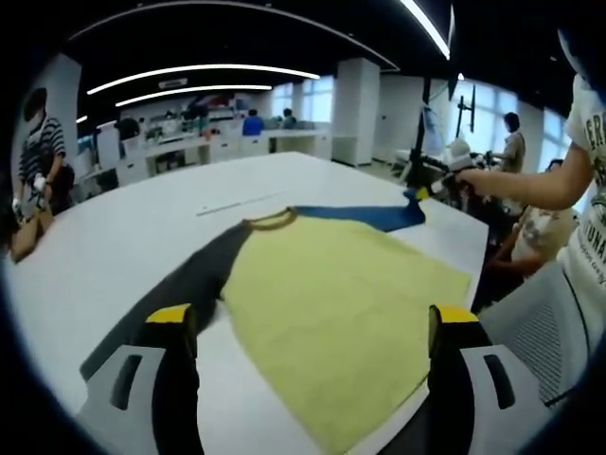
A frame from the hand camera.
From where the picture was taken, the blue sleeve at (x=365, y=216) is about 50 cm away.
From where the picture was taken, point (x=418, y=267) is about 33 cm away.
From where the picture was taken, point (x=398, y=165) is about 236 cm away.
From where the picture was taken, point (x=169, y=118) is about 413 cm away.
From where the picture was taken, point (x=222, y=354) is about 18 cm away.
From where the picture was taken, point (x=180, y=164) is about 382 cm away.
